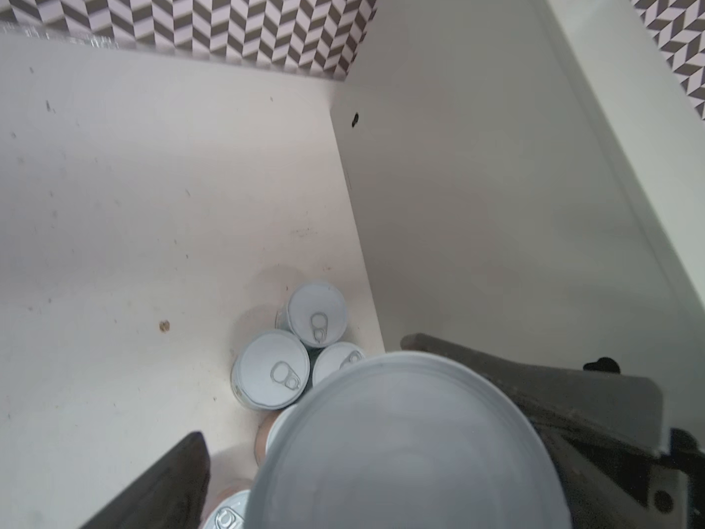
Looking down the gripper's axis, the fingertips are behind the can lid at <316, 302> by 26.7 cm.
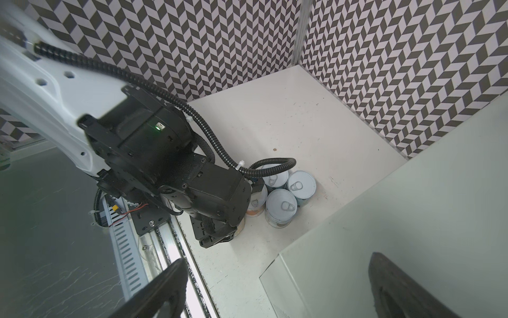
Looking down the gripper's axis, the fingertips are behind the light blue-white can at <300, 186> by 31.6 cm.
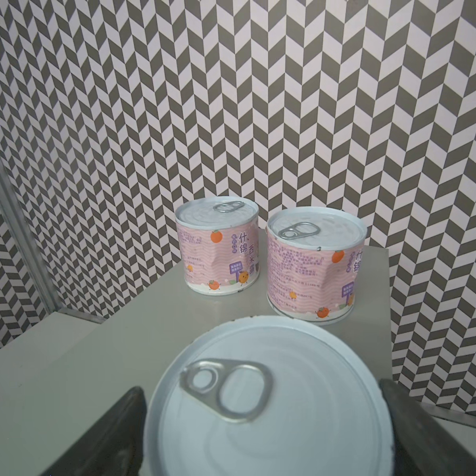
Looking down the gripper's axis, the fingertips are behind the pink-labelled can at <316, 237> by 11.1 cm.
